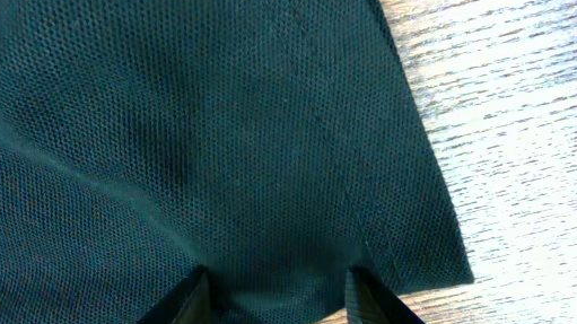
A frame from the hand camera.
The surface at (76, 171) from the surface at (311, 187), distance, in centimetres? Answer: 6 centimetres
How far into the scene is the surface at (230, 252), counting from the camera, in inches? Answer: 4 inches
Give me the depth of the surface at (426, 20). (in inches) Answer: 3 inches
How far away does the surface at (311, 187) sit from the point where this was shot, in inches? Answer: 4 inches
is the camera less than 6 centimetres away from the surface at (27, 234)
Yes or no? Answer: No
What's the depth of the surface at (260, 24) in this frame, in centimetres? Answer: 8 centimetres
